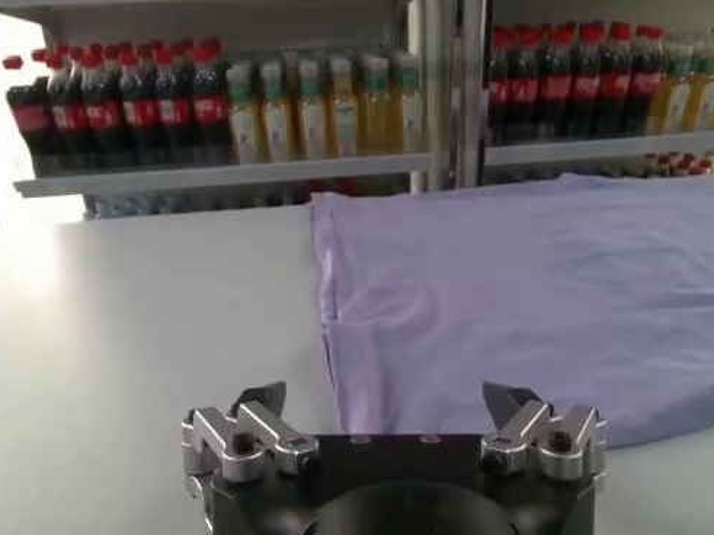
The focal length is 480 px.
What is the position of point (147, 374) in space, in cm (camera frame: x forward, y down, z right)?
(28.8, 6.5, -12.7)

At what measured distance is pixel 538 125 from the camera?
3.616 feet

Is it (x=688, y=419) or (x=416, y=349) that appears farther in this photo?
(x=416, y=349)

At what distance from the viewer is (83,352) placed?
0.310 metres

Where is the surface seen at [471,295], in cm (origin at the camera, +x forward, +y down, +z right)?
(35.5, 2.1, 8.5)

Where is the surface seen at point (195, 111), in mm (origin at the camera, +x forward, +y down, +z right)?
(1005, -326, -337)

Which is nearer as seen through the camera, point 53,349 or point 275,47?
point 53,349

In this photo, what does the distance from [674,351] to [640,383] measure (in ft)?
0.150

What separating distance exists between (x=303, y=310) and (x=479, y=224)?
21.9 cm

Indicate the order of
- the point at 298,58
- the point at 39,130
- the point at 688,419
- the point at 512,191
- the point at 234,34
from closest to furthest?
the point at 688,419, the point at 512,191, the point at 39,130, the point at 298,58, the point at 234,34

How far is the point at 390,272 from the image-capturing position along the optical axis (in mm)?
394

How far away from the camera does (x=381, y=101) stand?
3.412ft

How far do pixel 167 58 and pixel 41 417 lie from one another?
910 millimetres

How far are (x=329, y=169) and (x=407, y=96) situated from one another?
229 millimetres

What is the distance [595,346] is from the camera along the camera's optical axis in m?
0.292

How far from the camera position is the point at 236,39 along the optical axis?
1.256m

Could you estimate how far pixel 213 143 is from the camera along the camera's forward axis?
1.037 m

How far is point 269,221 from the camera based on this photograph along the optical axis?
509 mm

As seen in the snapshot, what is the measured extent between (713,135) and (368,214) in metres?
1.085

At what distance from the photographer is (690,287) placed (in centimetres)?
34.9

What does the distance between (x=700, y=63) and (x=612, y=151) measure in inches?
10.66

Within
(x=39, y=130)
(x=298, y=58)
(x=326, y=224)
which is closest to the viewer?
(x=326, y=224)
